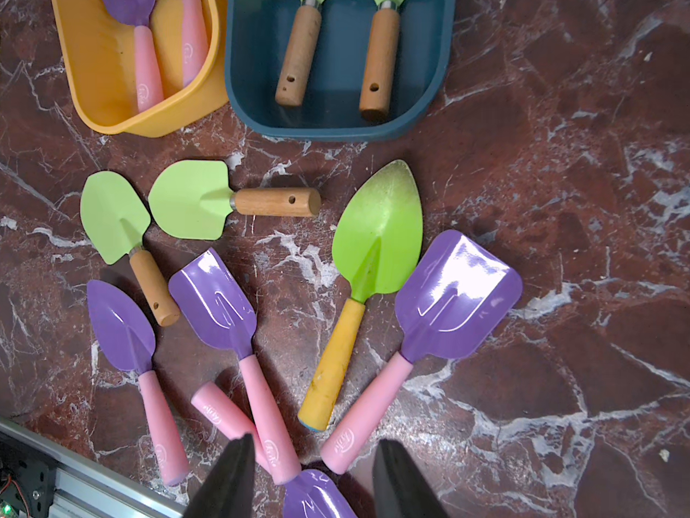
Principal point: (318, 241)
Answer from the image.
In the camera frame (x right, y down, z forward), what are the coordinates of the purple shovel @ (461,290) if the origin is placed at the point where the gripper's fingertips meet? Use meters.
(0.111, -0.018, 0.182)
